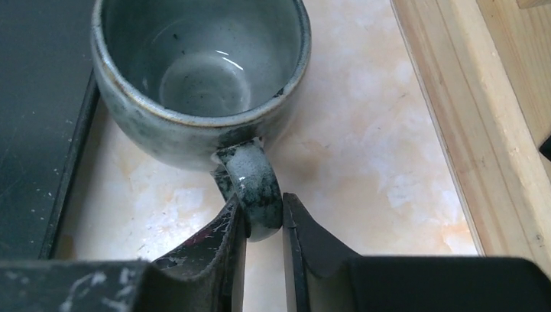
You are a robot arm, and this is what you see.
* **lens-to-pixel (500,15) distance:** 0.234 metres
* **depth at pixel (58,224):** 0.163 metres
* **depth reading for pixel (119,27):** 0.133 metres
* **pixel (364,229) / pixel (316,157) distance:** 0.054 metres
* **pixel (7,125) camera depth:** 0.191 metres
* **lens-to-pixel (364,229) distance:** 0.203 metres
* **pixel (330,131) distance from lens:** 0.212 metres
